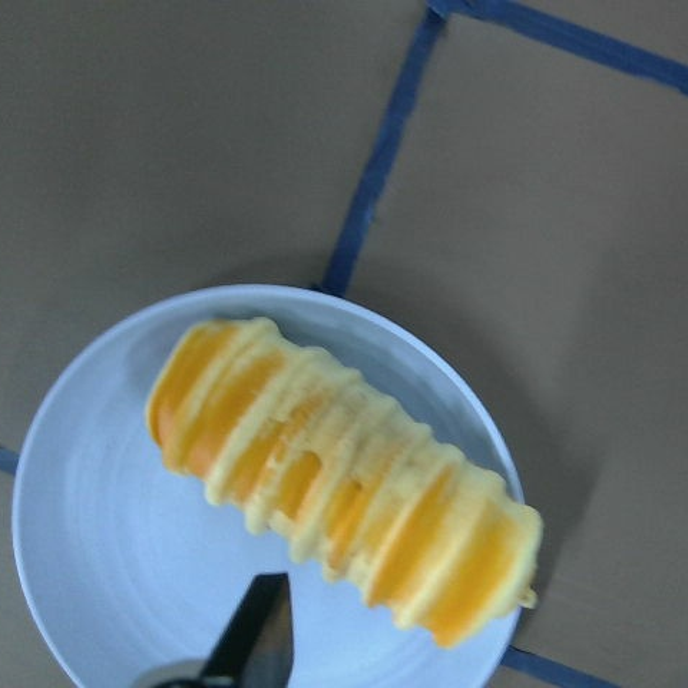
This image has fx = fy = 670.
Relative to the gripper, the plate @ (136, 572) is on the left.
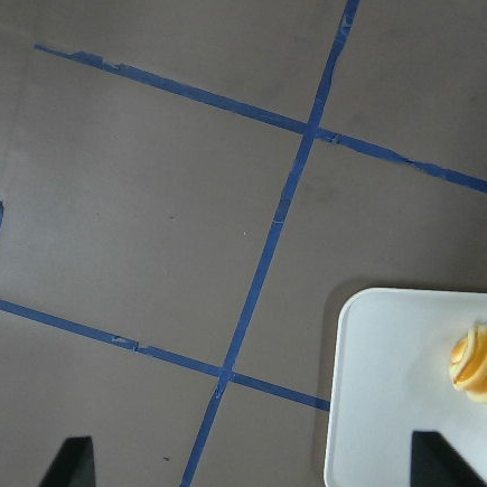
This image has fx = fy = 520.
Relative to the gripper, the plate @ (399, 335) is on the right.
